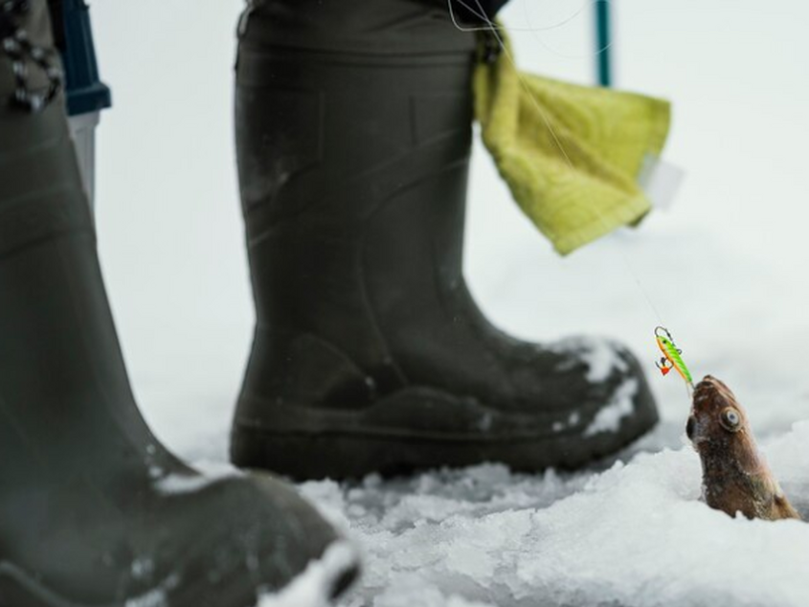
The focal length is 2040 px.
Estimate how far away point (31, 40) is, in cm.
123.9
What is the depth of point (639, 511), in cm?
133.8
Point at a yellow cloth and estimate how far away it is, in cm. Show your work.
Location: (569, 149)
Opposite edges: (476, 74), (647, 211)
Span in the image = sqrt((647 - 476)^2 + (211 - 74)^2) = 219 px
Physical span: about 17.5 cm
Distance from the camera = focal length * physical span / span in the image = 2040 * 17.5 / 219 = 163.0 cm
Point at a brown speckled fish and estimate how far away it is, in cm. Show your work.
Location: (731, 457)
Opposite edges: (698, 383), (761, 518)
Span in the image = sqrt((761 - 698)^2 + (518 - 383)^2) = 149 px
Physical span: about 9.9 cm
Distance from the camera = focal length * physical span / span in the image = 2040 * 9.9 / 149 = 135.5 cm
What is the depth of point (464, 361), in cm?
166.7
